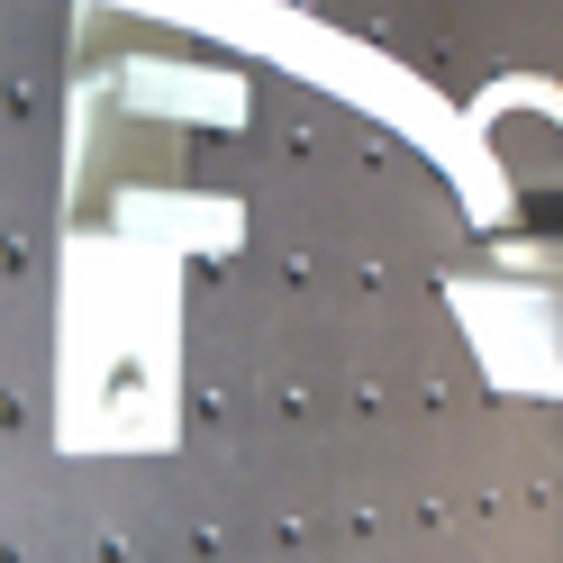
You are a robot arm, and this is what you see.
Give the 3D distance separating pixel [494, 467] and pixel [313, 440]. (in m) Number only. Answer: 0.071
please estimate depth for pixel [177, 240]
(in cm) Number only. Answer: 18.7
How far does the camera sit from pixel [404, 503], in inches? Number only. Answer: 10.3
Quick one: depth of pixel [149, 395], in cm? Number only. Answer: 21.2
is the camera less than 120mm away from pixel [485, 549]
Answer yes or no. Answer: no
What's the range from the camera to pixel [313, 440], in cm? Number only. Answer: 24.3
